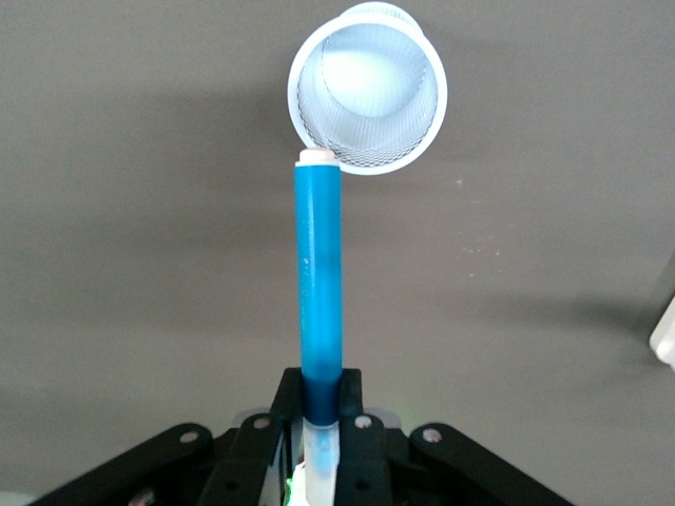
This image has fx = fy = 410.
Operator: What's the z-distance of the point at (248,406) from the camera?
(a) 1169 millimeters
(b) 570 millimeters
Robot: (b)
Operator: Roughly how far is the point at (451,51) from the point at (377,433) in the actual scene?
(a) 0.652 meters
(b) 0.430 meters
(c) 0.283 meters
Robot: (c)
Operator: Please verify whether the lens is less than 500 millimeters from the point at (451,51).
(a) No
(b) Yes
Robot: (b)
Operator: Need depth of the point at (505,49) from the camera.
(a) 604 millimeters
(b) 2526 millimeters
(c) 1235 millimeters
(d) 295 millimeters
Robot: (d)
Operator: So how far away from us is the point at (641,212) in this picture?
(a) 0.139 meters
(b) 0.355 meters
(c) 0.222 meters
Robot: (b)
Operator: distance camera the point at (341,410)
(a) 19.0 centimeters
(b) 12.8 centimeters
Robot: (b)
